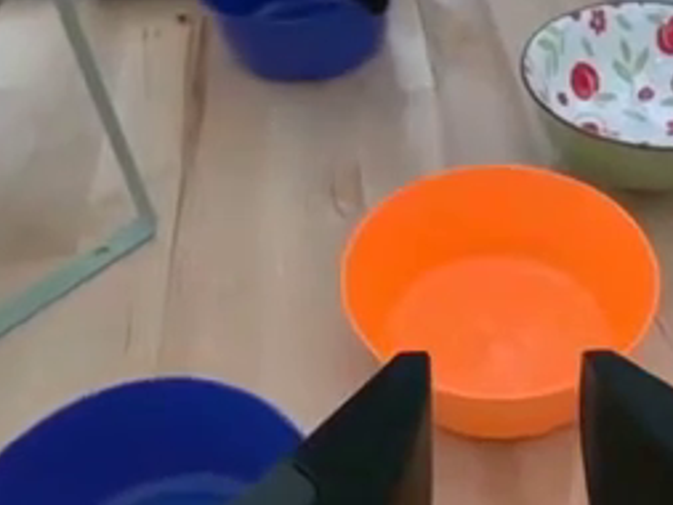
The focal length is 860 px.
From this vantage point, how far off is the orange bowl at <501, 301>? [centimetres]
The depth is 36.3 centimeters.
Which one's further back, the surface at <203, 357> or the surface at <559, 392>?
The surface at <203, 357> is further.
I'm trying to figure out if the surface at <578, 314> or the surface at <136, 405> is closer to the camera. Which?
The surface at <136, 405> is in front.
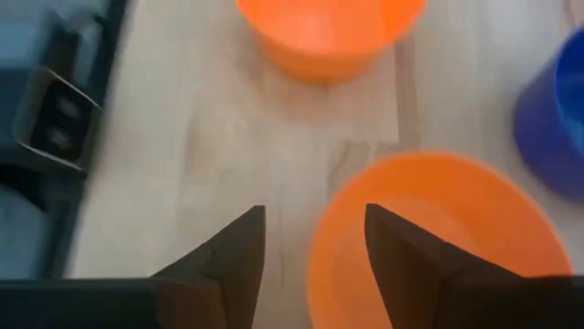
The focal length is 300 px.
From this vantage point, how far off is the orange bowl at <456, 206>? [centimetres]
The depth is 16.7 centimeters.
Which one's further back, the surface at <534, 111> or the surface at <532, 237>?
The surface at <534, 111> is further.
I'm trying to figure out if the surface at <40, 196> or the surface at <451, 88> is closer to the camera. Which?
The surface at <40, 196> is in front.
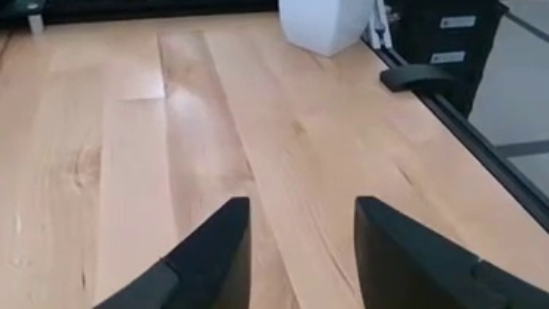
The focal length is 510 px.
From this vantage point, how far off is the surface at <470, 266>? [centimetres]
The depth is 7.3 centimeters.
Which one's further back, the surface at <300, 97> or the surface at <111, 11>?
The surface at <111, 11> is further.
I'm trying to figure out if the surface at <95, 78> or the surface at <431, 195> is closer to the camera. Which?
The surface at <431, 195> is in front.
